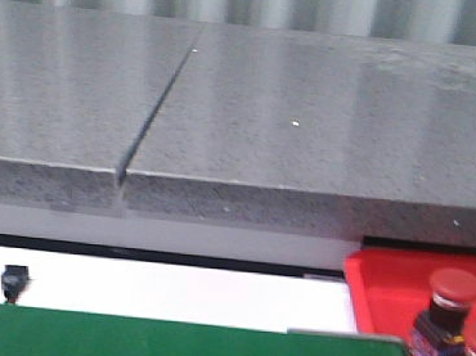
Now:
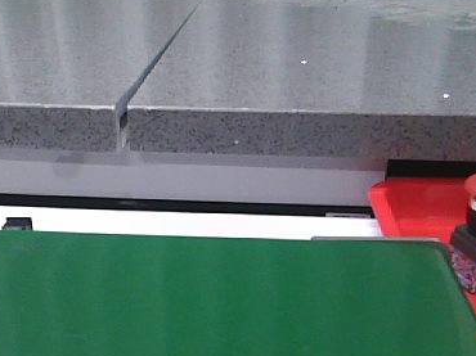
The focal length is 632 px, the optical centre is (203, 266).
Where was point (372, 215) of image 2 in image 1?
[345, 281]
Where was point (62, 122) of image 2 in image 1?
[63, 179]
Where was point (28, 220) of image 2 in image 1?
[25, 269]
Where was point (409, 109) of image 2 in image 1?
[386, 193]
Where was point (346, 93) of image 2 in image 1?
[331, 167]
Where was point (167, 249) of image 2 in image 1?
[156, 335]
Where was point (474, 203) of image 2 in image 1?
[435, 296]
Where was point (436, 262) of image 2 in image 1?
out of view
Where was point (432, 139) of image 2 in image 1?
[406, 221]
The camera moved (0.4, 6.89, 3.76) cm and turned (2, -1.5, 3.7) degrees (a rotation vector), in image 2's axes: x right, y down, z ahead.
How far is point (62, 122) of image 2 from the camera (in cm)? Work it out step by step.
In image 1: (63, 179)
Lens distortion: small
With the camera's turn undone = (63, 179) rotated by (-2, 1.5, -3.7) degrees = (76, 210)
Disparity in y = 210 - 122 = 88 px
Pixels from centre = 210 - 266 = -56 px
Depth = (focal length * move down - pixels from centre * move ahead) / disparity = (632 * 6.89 - (-56) * 3.76) / 88 = (4354.48 - (-210.56)) / 88 = 4565.04 / 88 = 51.9 cm
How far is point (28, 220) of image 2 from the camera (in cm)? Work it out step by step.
In image 1: (25, 269)
Lens distortion: small
With the camera's turn undone = (25, 269) rotated by (-2, 1.5, -3.7) degrees = (44, 302)
Disparity in y = 302 - 220 = 82 px
Pixels from centre = 302 - 266 = 36 px
Depth = (focal length * move down - pixels from centre * move ahead) / disparity = (632 * 6.89 - 36 * 3.76) / 82 = (4354.48 - 135.36) / 82 = 4219.12 / 82 = 51.5 cm
